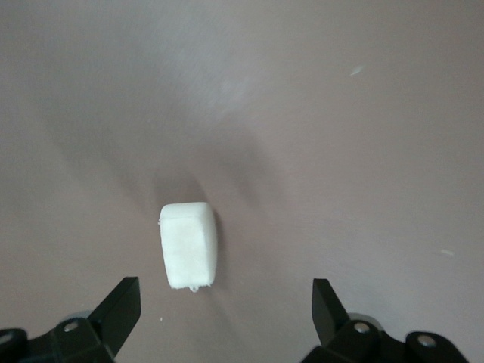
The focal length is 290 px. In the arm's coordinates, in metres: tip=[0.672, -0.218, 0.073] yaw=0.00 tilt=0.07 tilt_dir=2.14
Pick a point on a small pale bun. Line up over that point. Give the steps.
Small pale bun: pixel (190, 243)
Spot straight below the gripper: (235, 259)
Error right in the picture: about -0.026 m
Error up in the picture: about 0.022 m
Picture right, in the arm's axes = (cos(yaw), sin(yaw)) = (cos(0.00), sin(0.00)) = (1.000, 0.000)
Picture up, in the arm's axes = (-sin(yaw), cos(yaw)) = (0.000, 1.000)
Move = error right * picture right + error up * picture up = -0.026 * (1.000, 0.000) + 0.022 * (0.000, 1.000) = (-0.026, 0.022) m
Goal = tip + move = (0.672, -0.218) + (-0.026, 0.022) = (0.646, -0.196) m
Length of the move = sqrt((-0.026)^2 + 0.022^2) = 0.034 m
Lined up to begin with (within 0.02 m)? 0.034 >= 0.02, so no
